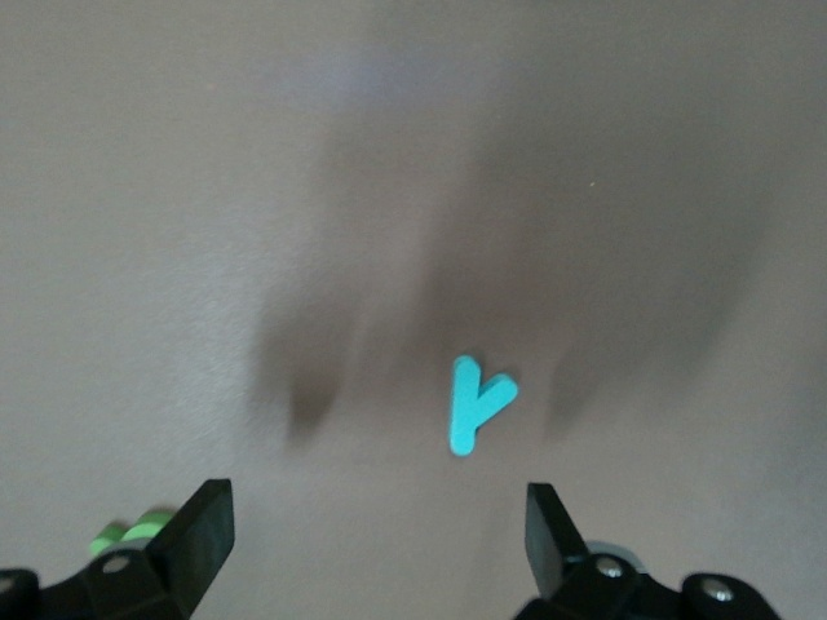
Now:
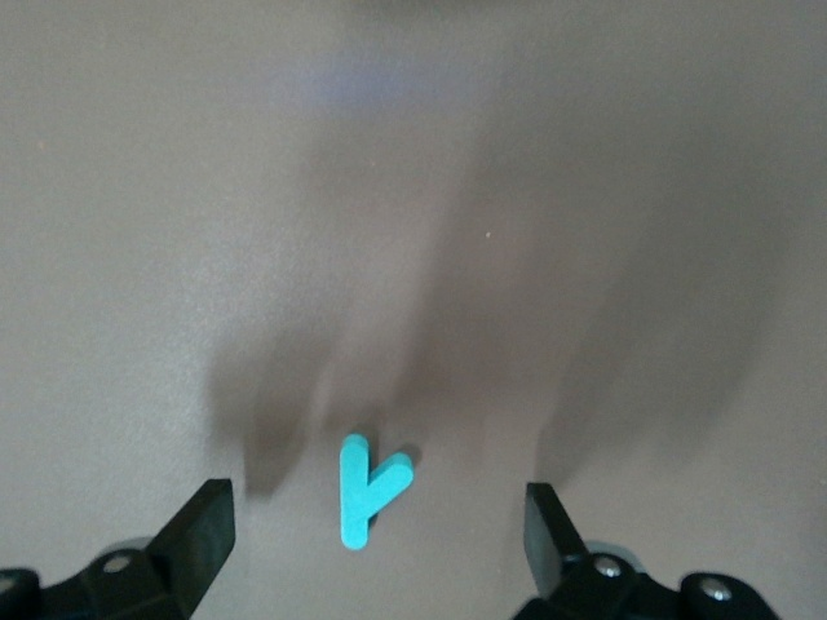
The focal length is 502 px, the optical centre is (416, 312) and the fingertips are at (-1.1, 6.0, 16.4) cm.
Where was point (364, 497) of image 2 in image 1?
[474, 409]
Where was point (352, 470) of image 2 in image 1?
[465, 385]
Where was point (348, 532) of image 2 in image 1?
[457, 439]
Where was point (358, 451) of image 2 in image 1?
[472, 368]
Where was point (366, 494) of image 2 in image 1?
[475, 406]
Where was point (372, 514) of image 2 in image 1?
[480, 424]
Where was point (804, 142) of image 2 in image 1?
out of view
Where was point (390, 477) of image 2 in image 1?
[497, 392]
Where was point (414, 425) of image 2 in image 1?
[509, 351]
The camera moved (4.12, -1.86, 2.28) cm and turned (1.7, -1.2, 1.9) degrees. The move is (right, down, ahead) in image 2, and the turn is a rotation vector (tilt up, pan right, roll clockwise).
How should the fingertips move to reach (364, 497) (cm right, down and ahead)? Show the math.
Match in image 1: (474, 409)
Lens distortion: small
Corrected for the turn = (474, 409) rotated by (-1.7, 1.2, -1.9) degrees = (489, 423)
Parallax in x = 489 - 364 = 125 px
Pixels from centre = 489 - 416 = 73 px
Depth = (focal length * move right - pixels from centre * move ahead) / parallax = (502 * 4.12 - 73 * 2.28) / 125 = (2068.24 - 166.44) / 125 = 1901.8 / 125 = 15.2 cm
Right of the camera = (x - centre x) * depth / focal length = (364 - 416) * 15.2 / 502 = -1.6 cm
Down from the camera = (y - centre y) * depth / focal length = (497 - 312) * 15.2 / 502 = 5.6 cm
From the fingertips = (right, down, depth) - fingertips = (-1.6, 5.6, 15.2) - (-1.1, 6.0, 16.4) = (-0.5, -0.4, -1.2) cm
If I closed now, would that point be between the fingertips? yes
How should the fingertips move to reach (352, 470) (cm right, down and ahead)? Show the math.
Match in image 1: (465, 385)
Lens distortion: small
Corrected for the turn = (465, 385) rotated by (-1.7, 1.2, -1.9) degrees = (479, 399)
Parallax in x = 479 - 352 = 127 px
Pixels from centre = 479 - 416 = 63 px
Depth = (focal length * move right - pixels from centre * move ahead) / parallax = (502 * 4.12 - 63 * 2.28) / 127 = (2068.24 - 143.64) / 127 = 1924.6 / 127 = 15.2 cm
Right of the camera = (x - centre x) * depth / focal length = (352 - 416) * 15.2 / 502 = -1.9 cm
Down from the camera = (y - centre y) * depth / focal length = (470 - 312) * 15.2 / 502 = 4.8 cm
From the fingertips = (right, down, depth) - fingertips = (-1.9, 4.8, 15.2) - (-1.1, 6.0, 16.4) = (-0.8, -1.2, -1.2) cm
If I closed now, would that point be between the fingertips? maybe
